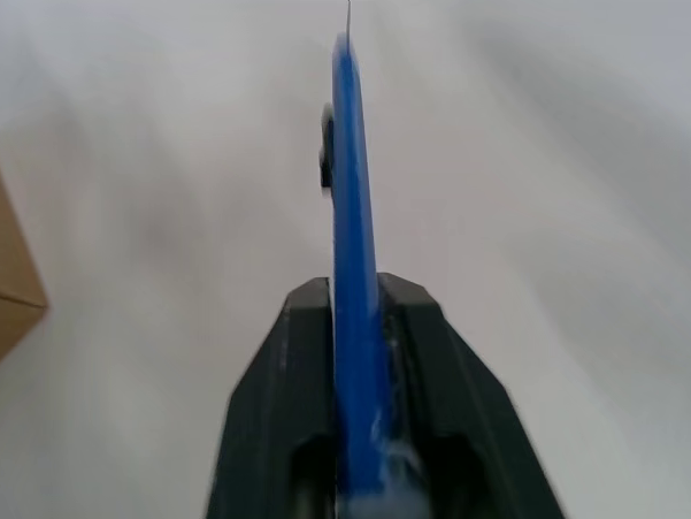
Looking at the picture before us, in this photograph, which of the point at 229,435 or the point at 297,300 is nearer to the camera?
the point at 229,435

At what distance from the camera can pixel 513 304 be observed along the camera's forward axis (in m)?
0.149

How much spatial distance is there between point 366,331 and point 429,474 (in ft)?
0.070

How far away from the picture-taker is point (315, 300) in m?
0.079

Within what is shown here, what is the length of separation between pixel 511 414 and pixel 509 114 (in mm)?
143

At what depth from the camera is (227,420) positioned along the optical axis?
61 mm

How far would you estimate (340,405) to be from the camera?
2.48 inches

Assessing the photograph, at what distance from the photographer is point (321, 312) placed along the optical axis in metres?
0.075

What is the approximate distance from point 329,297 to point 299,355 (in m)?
0.016

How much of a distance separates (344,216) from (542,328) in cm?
8.9

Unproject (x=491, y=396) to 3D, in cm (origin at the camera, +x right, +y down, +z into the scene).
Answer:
(2.0, 1.9, 6.4)

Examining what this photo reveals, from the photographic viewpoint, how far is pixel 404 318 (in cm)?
7.2

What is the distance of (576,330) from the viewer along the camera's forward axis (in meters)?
0.140

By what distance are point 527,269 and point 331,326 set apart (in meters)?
0.101

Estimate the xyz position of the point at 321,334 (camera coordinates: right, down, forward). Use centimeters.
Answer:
(-0.4, 1.2, 7.1)

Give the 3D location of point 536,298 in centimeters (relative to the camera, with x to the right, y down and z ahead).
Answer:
(6.2, 1.3, 14.8)

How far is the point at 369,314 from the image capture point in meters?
0.073

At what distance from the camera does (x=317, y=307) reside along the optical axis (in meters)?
0.076
